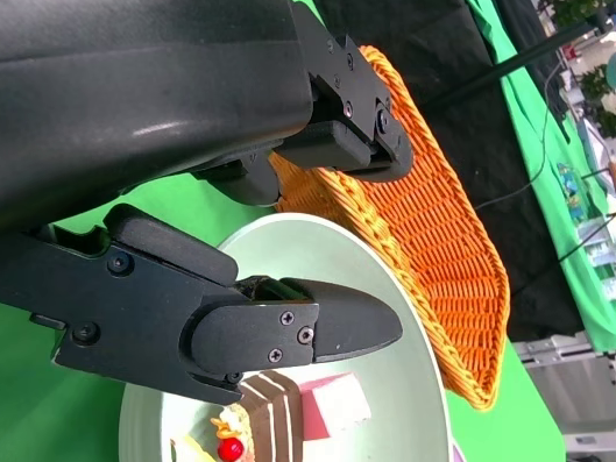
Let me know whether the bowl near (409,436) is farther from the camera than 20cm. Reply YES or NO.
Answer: YES.
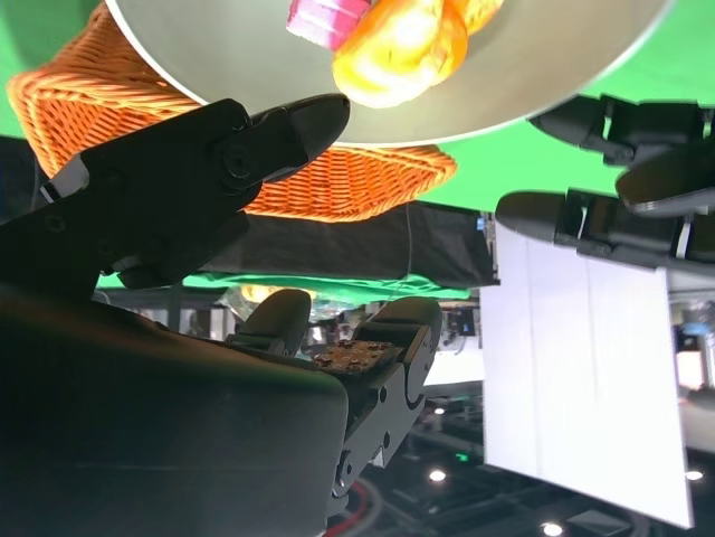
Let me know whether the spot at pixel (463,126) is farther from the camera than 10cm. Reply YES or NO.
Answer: YES.
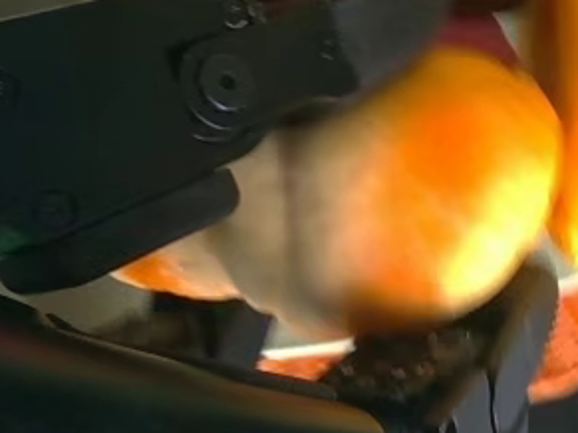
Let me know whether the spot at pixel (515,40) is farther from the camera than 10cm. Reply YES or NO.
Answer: YES.
